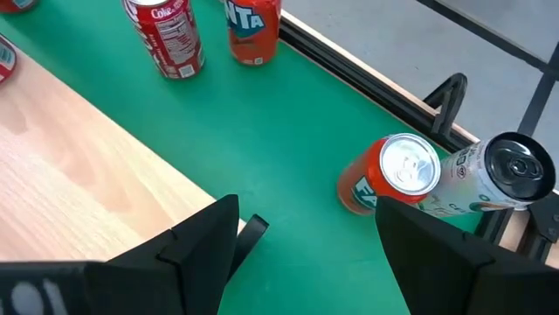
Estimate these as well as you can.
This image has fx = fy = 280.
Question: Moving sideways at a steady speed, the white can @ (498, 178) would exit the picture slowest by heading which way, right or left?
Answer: left

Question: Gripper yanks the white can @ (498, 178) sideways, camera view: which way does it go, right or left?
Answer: left

